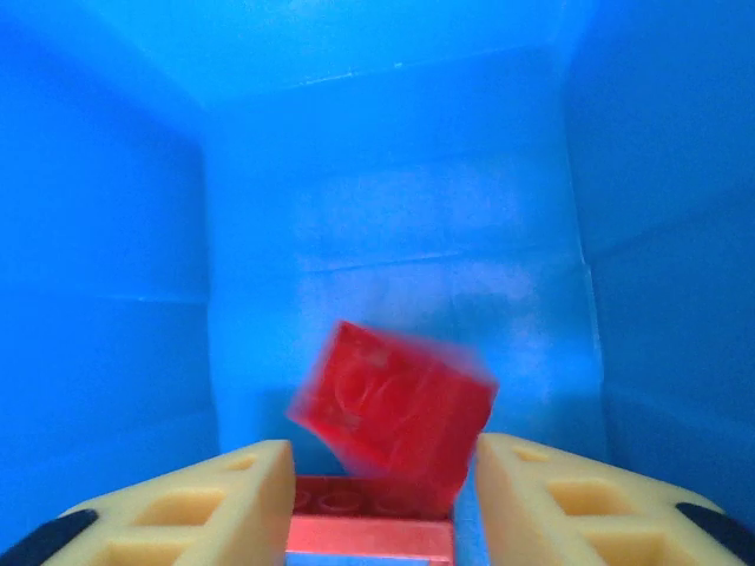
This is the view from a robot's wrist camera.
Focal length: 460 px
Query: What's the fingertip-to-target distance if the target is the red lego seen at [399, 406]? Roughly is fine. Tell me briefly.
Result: Looks like 19 mm.
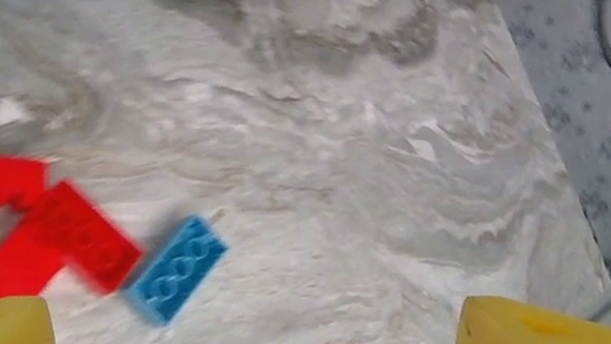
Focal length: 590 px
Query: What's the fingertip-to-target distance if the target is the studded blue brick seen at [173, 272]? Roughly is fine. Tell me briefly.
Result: Looks like 267 mm.
